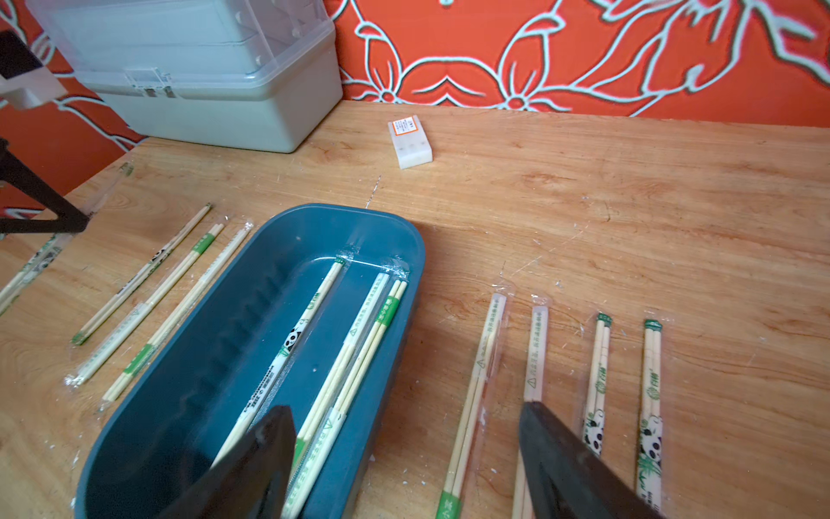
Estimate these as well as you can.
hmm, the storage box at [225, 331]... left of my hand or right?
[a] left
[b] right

[a] left

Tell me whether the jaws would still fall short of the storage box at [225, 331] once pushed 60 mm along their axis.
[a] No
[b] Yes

[b] Yes

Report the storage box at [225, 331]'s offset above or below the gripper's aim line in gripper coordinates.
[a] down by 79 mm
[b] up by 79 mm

[a] down by 79 mm

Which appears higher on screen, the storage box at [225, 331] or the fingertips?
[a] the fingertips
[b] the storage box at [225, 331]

[b] the storage box at [225, 331]

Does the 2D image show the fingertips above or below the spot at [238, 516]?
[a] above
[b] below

[a] above

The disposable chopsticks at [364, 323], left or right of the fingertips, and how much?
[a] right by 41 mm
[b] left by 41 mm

[b] left by 41 mm

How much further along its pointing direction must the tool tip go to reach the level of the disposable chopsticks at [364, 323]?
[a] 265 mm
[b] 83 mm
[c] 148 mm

[c] 148 mm

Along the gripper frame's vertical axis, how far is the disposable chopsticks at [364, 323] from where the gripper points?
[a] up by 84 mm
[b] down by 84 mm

[b] down by 84 mm

